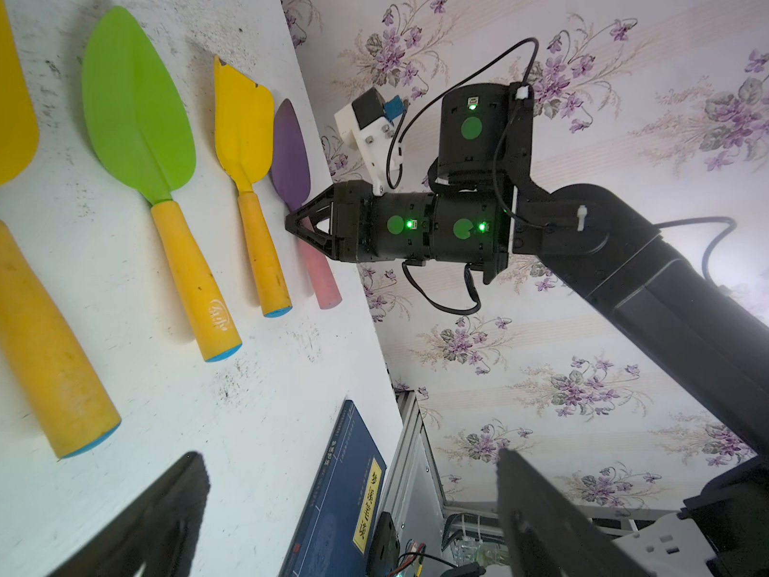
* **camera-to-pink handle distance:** 35.8 cm
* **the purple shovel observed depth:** 35.6 cm
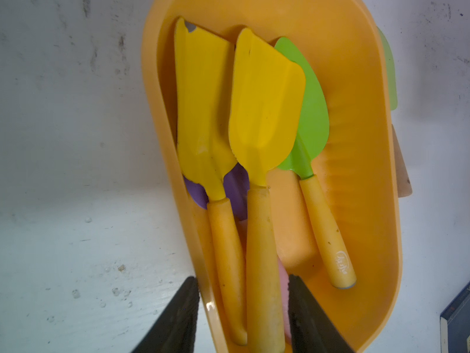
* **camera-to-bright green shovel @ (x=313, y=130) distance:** 18.5 cm
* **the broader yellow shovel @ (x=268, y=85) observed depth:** 13.9 cm
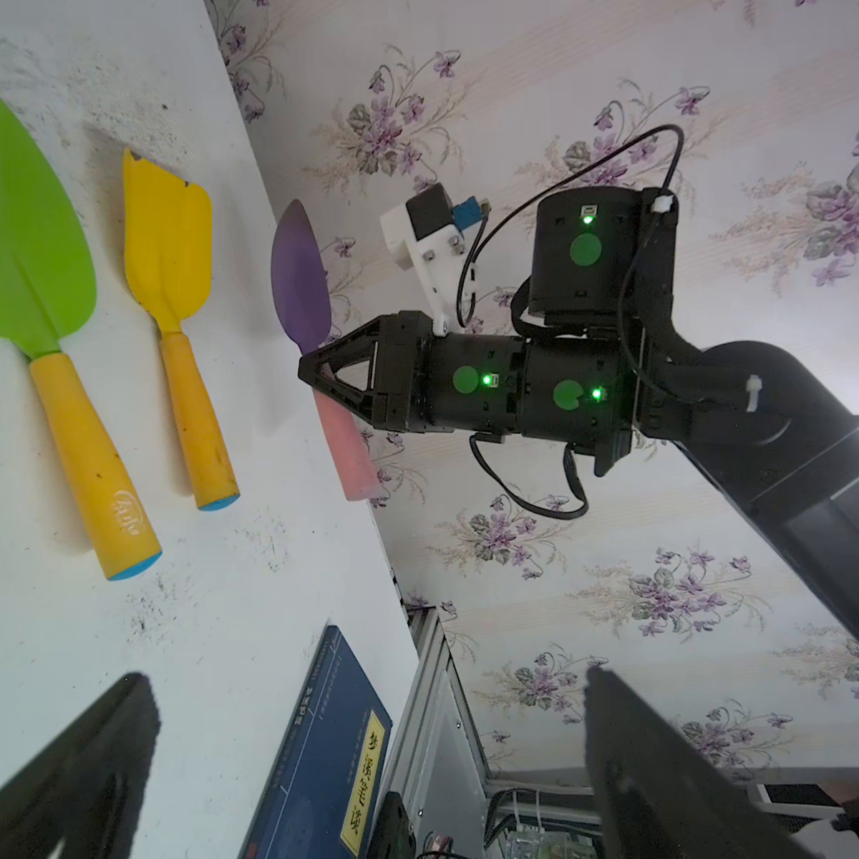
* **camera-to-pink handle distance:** 34.8 cm
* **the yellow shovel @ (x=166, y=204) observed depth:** 30.3 cm
